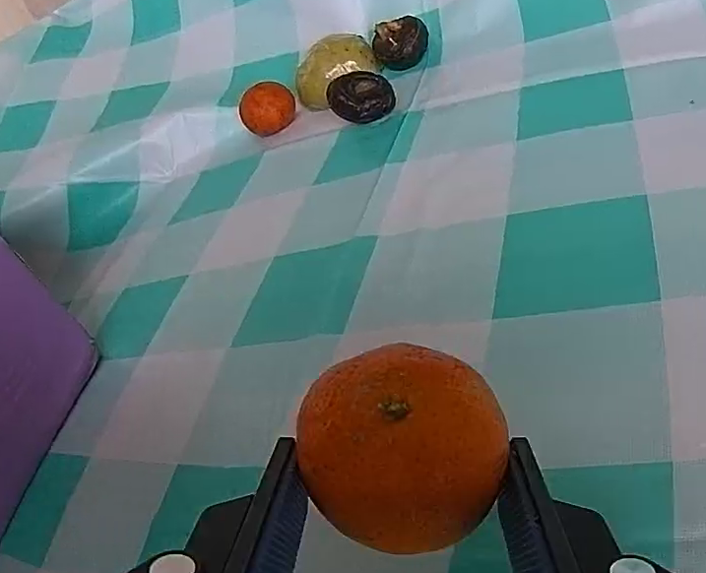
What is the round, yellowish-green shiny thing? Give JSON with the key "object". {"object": "a fruit"}
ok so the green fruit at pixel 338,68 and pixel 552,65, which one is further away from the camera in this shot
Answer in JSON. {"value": "green fruit at pixel 338,68"}
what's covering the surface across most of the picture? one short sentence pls It's a checkered tablecloth.
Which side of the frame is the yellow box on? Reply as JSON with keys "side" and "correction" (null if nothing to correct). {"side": "left", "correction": "the box-like object is purple, not yellow"}
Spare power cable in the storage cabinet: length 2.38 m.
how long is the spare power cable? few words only 2.38 m
